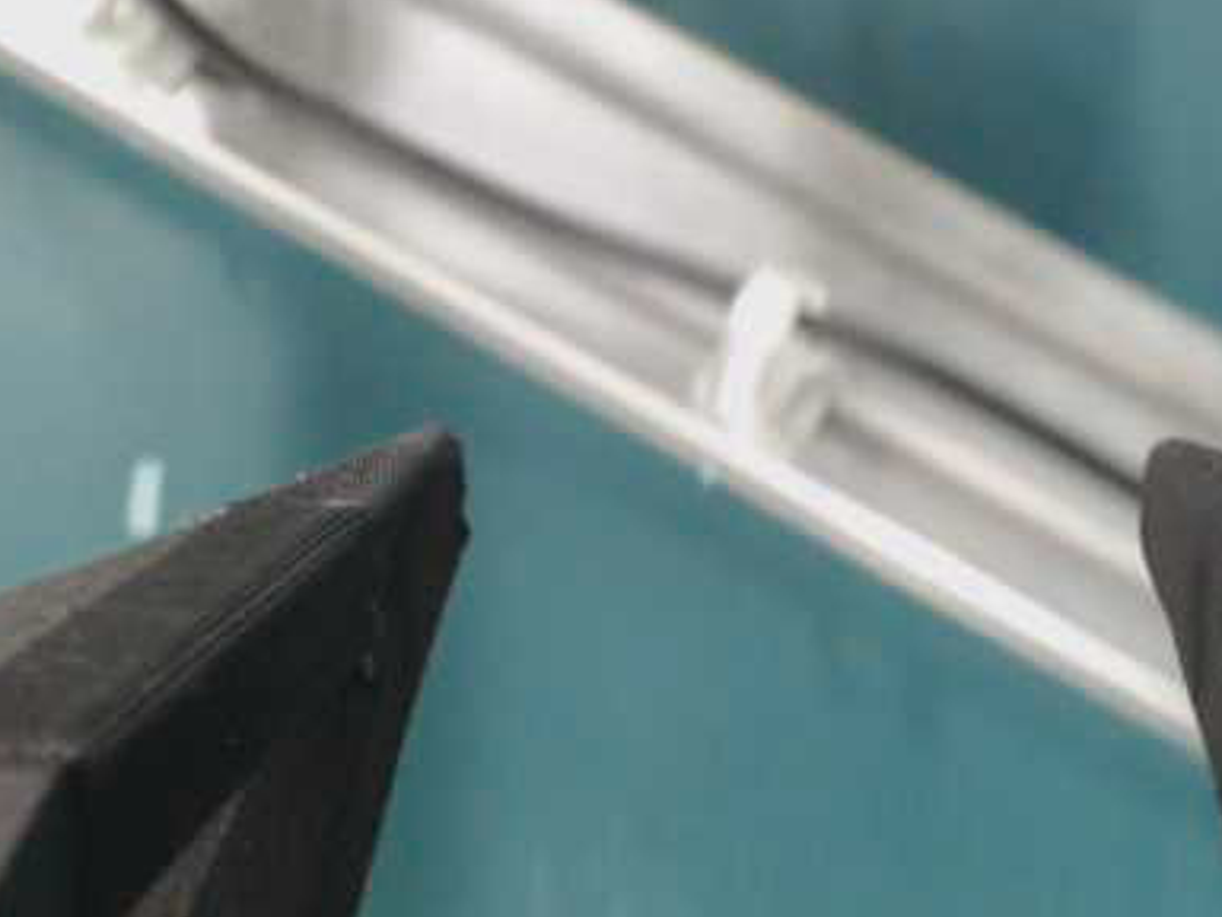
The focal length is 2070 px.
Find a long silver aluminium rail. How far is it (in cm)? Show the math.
Position in the image: (494, 62)
Edge pixels: (484, 345), (664, 23)
Apparent span = √((664 - 484)² + (345 - 23)²) = 369 px
True span ≈ 6.4 cm
Distance from the camera = focal length · true span / apparent span = 2070 · 6.4 / 369 = 35.9 cm
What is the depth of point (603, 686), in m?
0.354
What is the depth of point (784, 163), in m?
0.351
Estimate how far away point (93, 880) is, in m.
0.095
